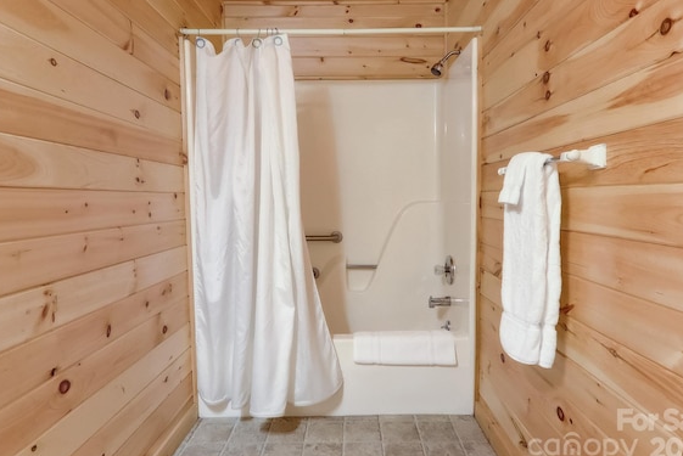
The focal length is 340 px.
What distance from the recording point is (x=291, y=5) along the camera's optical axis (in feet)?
6.98

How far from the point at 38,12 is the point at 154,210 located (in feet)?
2.21

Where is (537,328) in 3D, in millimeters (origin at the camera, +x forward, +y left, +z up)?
(916, -531, -272)

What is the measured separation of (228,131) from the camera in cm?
146

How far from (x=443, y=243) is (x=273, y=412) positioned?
1.29m

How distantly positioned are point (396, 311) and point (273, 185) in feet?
3.90

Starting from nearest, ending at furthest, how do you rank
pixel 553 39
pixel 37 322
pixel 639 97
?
pixel 639 97, pixel 37 322, pixel 553 39

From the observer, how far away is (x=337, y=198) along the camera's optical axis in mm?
2225

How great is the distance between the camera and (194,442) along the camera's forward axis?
1.51m

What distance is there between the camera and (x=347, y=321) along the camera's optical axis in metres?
2.18

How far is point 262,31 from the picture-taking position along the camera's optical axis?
4.90ft

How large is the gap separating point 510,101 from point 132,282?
59.1 inches

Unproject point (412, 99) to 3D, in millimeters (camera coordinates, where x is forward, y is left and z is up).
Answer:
(2170, -456, 829)

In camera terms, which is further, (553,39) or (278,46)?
(278,46)

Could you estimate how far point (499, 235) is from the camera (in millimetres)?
1361

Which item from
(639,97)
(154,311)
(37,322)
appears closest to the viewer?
(639,97)

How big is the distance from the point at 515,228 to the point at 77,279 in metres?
1.24

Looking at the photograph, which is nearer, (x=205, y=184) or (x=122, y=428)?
(x=122, y=428)

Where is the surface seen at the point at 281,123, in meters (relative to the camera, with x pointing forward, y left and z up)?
(1.44, 0.25, 0.44)

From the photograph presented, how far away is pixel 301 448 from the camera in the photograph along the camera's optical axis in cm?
145

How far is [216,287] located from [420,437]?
1086 millimetres

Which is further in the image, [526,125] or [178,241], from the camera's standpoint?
[178,241]

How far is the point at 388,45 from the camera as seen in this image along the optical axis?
2172 millimetres
